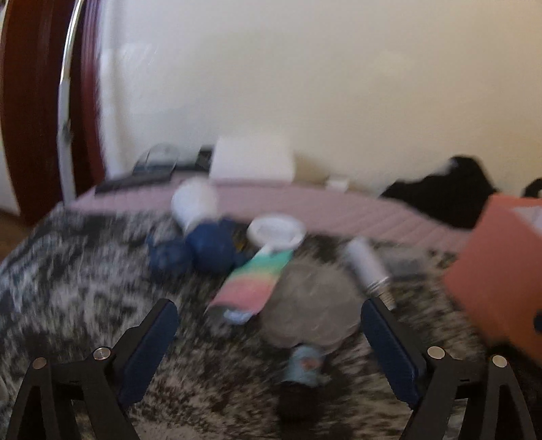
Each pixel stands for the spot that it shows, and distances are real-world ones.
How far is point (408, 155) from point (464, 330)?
40.0 centimetres

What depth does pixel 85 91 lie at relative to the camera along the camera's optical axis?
514mm

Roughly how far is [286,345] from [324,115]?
1.463 feet

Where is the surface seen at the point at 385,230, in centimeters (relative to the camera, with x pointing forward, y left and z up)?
(35.4, -17.0, -0.2)

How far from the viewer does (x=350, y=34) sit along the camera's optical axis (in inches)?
14.77

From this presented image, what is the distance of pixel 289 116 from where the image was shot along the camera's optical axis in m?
0.494

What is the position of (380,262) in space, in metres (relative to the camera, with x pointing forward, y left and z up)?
(0.278, -0.128, -0.040)

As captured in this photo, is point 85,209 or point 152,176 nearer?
point 85,209

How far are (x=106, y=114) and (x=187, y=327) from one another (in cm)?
67.5

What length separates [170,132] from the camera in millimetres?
559

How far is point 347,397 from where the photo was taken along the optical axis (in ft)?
0.508

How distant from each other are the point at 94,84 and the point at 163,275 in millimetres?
671

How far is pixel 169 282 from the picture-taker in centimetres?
23.8

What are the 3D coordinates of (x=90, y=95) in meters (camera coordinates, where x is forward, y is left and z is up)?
(0.522, 0.528, 0.391)

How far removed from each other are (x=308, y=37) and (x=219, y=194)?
0.364 m

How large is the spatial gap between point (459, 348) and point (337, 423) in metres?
0.148

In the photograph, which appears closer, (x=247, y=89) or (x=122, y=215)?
(x=122, y=215)

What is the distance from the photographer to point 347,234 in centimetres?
33.6

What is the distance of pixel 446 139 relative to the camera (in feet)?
1.435

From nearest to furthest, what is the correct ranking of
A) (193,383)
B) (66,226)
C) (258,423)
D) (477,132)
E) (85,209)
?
(258,423)
(193,383)
(66,226)
(85,209)
(477,132)

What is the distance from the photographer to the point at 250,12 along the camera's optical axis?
38.3 centimetres

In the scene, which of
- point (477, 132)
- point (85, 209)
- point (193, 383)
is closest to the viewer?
point (193, 383)

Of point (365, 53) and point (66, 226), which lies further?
point (365, 53)
